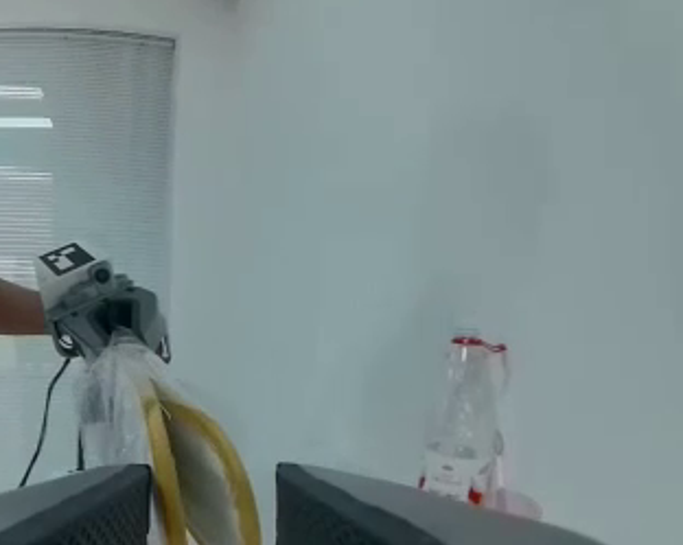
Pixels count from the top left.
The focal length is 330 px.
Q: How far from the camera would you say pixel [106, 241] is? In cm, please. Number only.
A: 110.0
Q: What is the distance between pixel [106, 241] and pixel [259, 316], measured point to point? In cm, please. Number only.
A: 74.5
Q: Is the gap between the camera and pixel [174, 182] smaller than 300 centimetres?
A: yes
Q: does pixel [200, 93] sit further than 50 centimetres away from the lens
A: yes
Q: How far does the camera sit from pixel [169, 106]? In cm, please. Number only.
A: 127.0
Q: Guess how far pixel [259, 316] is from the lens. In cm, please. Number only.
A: 98.3
